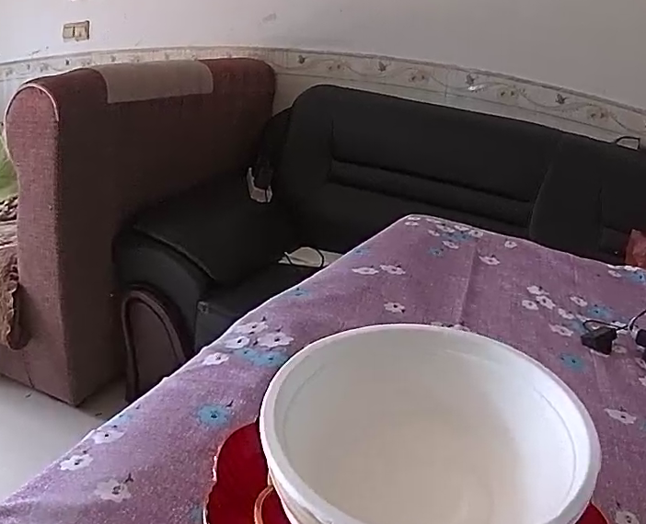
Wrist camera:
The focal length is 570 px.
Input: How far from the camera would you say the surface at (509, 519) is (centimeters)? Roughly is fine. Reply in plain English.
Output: That's 24 centimeters.
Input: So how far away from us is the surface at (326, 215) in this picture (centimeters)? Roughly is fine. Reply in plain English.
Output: Approximately 168 centimeters.
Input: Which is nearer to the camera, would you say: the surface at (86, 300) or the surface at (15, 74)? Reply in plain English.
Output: It's the surface at (86, 300).
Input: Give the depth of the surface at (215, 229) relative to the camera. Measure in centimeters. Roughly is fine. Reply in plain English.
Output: 146 centimeters, roughly.
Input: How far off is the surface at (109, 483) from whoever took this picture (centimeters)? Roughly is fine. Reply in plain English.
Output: Close to 28 centimeters.
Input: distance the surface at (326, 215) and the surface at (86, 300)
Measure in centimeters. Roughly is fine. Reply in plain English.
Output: The distance is about 73 centimeters.
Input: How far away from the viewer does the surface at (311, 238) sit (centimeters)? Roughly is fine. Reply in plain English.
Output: Somewhere near 172 centimeters.
